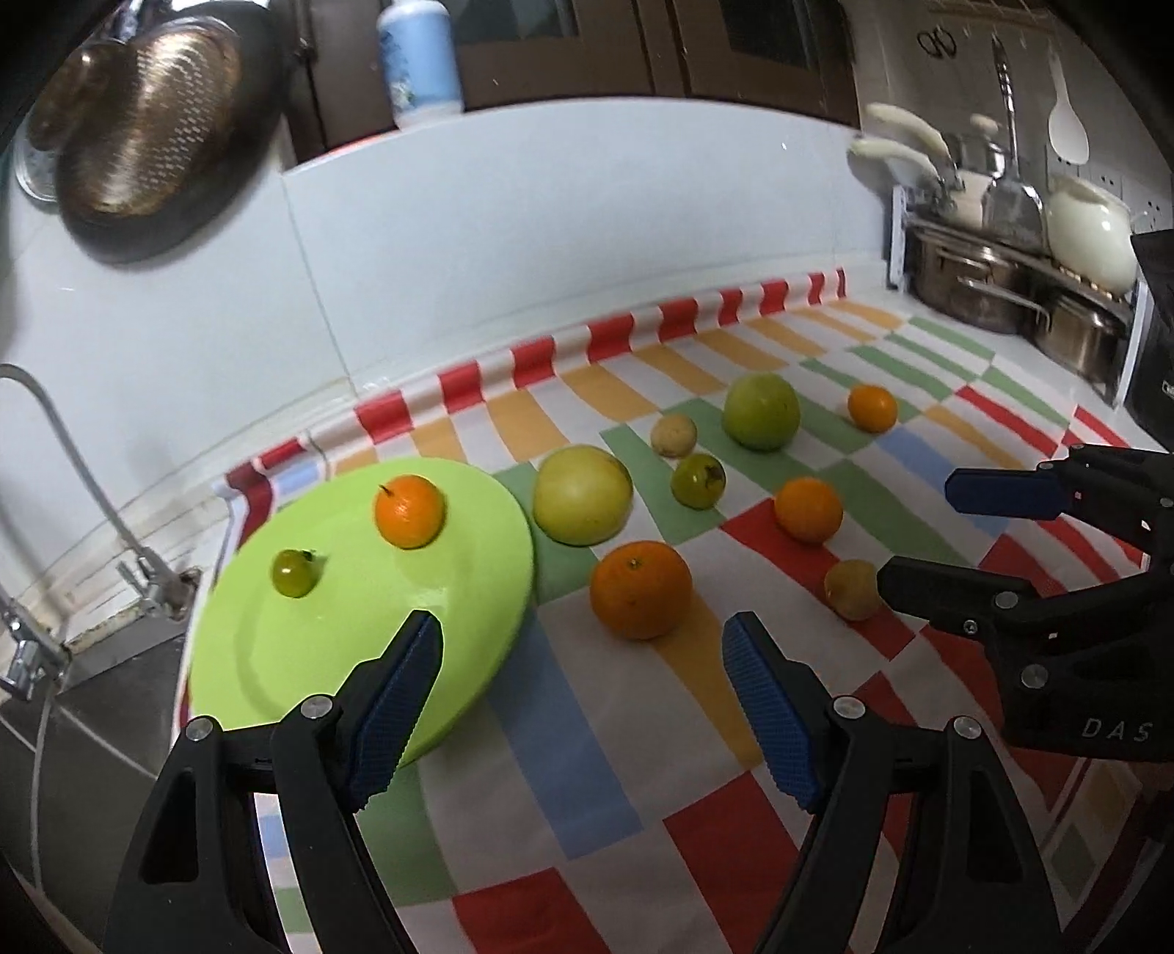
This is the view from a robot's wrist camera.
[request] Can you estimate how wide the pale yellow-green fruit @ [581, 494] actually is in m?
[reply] It measures about 0.048 metres.
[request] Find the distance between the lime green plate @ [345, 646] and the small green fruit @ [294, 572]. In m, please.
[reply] I'd say 0.059 metres.
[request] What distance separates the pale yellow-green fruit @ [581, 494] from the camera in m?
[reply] Depth: 0.209 metres.
